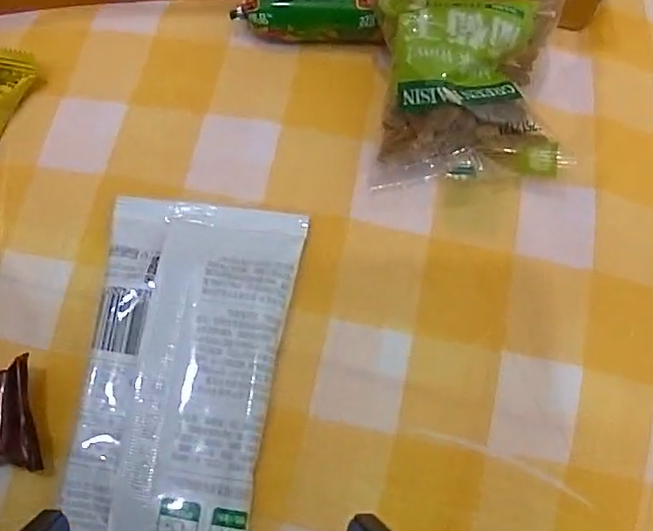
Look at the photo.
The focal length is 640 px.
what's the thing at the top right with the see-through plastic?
bag of raisins
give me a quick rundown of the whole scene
Several packaged items are spread out on a yellow and white checked cloth. A white packet lies back side up at the lower left, with a clear and green bag and a green package near the top. Parts of a yellow wrapper and a dark brown wrapper show at the left edge.
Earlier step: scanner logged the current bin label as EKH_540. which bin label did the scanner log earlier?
The scanner logged bin label EKH_540.
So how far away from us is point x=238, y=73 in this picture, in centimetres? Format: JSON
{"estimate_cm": 23.2}
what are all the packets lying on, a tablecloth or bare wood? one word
Tablecloth
